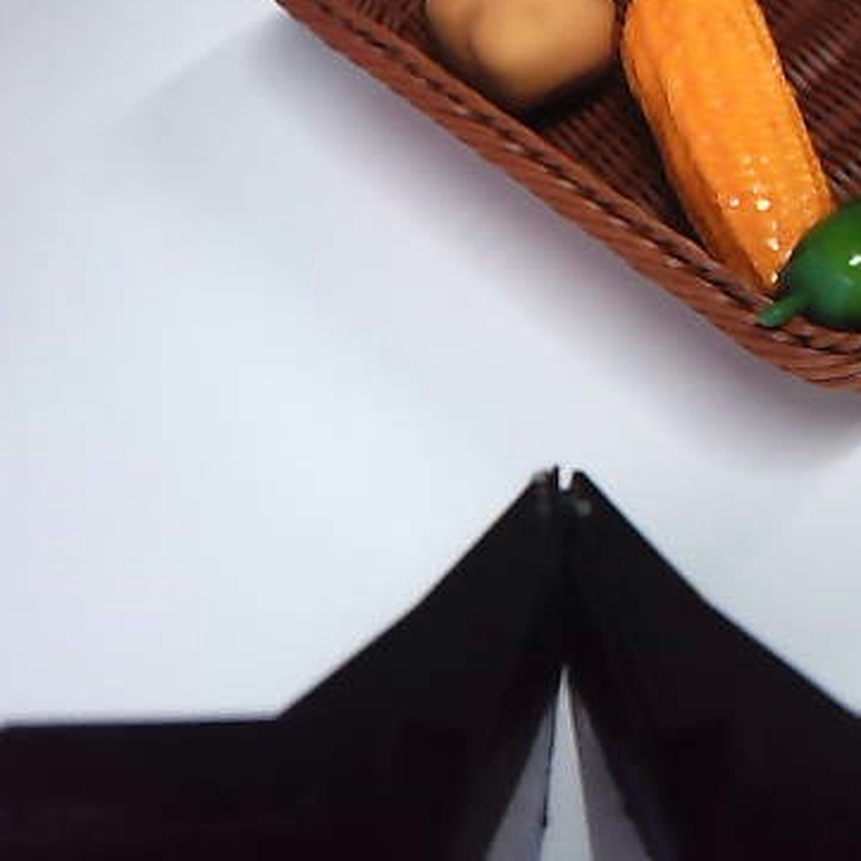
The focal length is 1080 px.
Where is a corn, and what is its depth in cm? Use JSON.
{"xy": [711, 87], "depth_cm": 33.2}
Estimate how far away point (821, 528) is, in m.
0.31
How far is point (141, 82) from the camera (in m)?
0.45
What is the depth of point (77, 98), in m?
0.45
